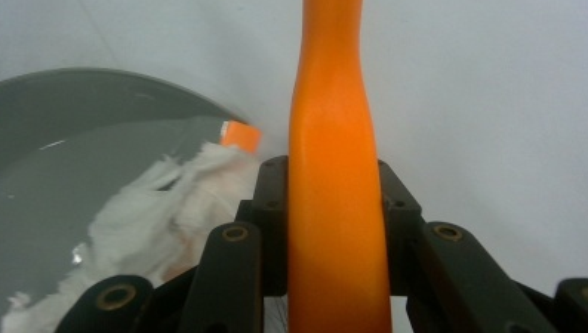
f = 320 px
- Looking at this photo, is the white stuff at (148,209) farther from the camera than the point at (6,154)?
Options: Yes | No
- No
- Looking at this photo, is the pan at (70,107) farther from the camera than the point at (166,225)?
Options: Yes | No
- Yes
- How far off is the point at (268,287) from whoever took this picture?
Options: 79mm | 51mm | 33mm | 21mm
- 79mm
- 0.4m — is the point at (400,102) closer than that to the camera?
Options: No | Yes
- Yes
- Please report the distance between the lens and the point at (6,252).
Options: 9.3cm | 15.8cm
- 15.8cm
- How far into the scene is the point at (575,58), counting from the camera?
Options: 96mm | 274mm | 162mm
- 162mm
